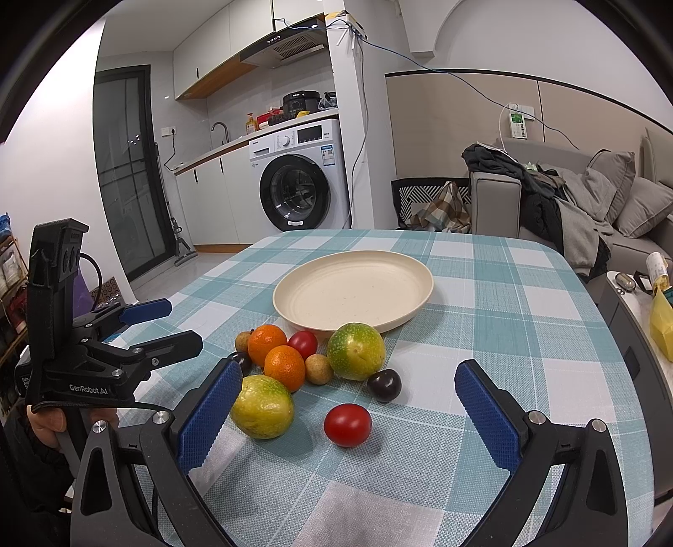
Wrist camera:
Query: Should a centred tool travel towards or away from the right side of the frame to grab the teal checked cloth seen at [508, 304]?
Result: towards
Query: If a marble started at the teal checked cloth seen at [508, 304] and rolled straight toward the right edge of the photo, would it cross the photo's centre line?
Result: no
